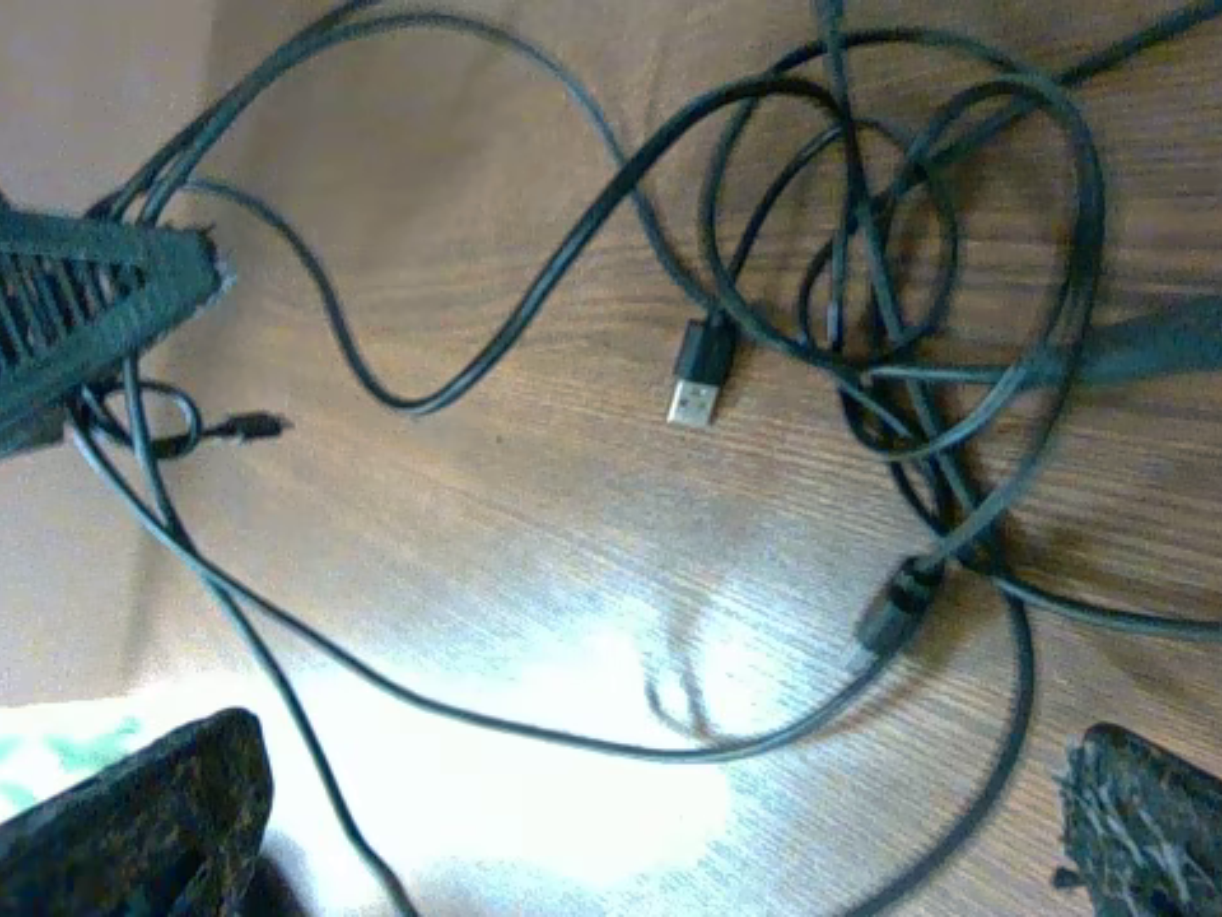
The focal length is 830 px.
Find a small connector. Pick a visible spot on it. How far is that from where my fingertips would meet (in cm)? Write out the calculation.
Where the fingertips would meet: pixel (675, 759), depth ≈ 9.5 cm
Small connector: pixel (703, 360), depth ≈ 23.4 cm
Ahead = object depth − fingertip depth = 23.4 − 9.5 = 13.9 cm
Right of the fingertips ≈ 0.8 cm
Down from the fingertips ≈ -6.2 cm
Distance = √(ahead² + right² + down²) = √(13.9² + 0.8² + (-6.2)²) = 15.2 cm
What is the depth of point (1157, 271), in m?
0.153
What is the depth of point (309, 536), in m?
0.494
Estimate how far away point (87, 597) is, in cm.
80.6
